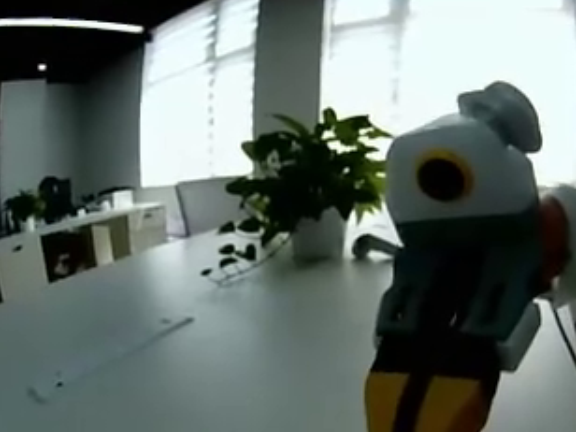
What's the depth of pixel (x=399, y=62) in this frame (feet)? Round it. It's about 8 feet away.
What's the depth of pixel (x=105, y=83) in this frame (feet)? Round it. It's about 15 feet away.
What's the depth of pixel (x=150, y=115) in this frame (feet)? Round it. It's about 14 feet away.
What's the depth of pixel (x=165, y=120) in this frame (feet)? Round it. It's about 13 feet away.
